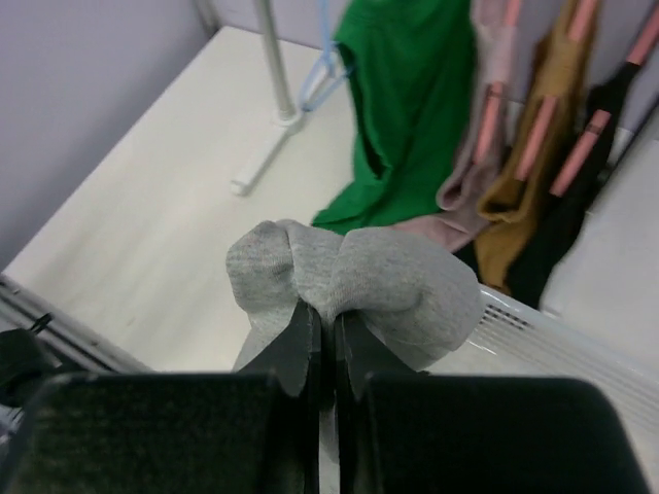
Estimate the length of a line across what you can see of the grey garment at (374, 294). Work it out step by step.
Real span ≈ 9.1 cm
Edges: (234, 294), (480, 295)
Apparent span = √((480 − 234)² + (295 − 294)²) = 246 px
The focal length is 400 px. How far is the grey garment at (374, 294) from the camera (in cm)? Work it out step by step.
Distance = focal length × real span / apparent span = 400 × 9.1 / 246 = 14.8 cm
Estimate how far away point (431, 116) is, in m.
0.589
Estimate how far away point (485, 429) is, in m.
0.032
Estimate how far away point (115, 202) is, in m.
0.749
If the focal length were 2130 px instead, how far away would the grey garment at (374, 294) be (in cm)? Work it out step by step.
Distance = focal length × real span / apparent span = 2130 × 9.1 / 246 = 78.8 cm
